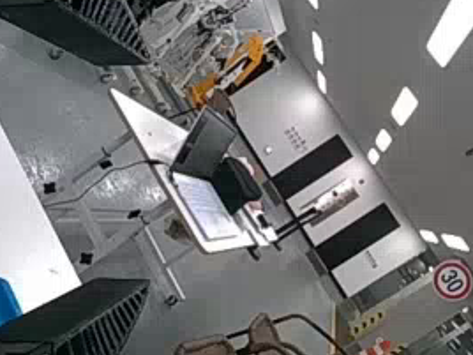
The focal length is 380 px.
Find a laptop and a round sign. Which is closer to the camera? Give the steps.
Laptop: pixel (212, 135), depth: about 130.8 cm
Round sign: pixel (454, 278), depth: about 447.5 cm
Depths: 130.8 < 447.5
Closer to the camera: laptop
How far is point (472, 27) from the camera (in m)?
2.850
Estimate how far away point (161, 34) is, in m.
4.991
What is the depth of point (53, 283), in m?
0.413
